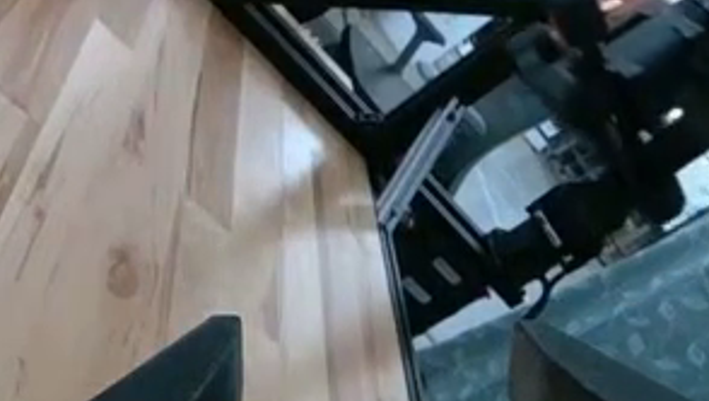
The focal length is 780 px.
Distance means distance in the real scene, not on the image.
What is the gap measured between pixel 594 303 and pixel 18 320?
236.4 cm

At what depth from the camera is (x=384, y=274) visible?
26.33 inches

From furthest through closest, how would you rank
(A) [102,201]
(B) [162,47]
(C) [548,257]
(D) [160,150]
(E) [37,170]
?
(C) [548,257] > (B) [162,47] > (D) [160,150] > (A) [102,201] > (E) [37,170]

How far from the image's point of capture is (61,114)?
409 millimetres

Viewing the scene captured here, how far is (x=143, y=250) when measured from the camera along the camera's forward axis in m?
0.399

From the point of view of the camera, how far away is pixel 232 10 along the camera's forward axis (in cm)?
72.3

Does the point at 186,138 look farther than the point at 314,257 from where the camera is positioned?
No

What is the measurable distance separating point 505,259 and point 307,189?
1.205 ft

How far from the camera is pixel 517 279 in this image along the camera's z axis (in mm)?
928

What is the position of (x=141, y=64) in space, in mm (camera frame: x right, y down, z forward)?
(-145, -92, 523)

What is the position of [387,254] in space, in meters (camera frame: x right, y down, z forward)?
(0.028, 0.049, 0.704)

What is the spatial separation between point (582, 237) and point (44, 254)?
682 millimetres

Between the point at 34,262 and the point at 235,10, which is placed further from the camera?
the point at 235,10

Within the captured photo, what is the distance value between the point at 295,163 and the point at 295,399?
0.260m

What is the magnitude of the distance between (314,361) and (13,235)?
0.213 metres

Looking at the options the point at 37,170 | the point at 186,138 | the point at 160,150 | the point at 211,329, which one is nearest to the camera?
the point at 211,329

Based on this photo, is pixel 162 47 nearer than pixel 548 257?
Yes

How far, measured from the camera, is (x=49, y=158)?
0.378m

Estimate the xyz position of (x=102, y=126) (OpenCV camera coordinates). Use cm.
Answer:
(-14.4, -4.2, 43.8)

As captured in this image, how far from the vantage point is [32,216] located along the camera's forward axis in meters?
0.343

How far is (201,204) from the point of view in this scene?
479 mm

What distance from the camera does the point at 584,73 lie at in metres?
0.403

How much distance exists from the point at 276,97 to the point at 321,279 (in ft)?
0.713
